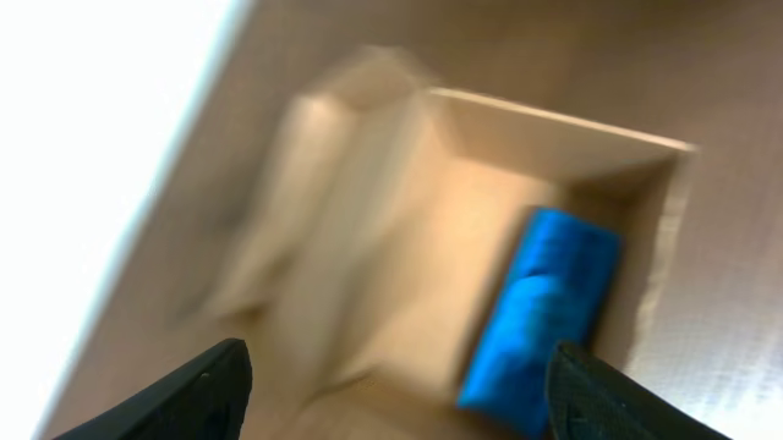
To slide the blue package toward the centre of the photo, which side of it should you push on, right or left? right
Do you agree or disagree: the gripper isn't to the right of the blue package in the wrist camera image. agree
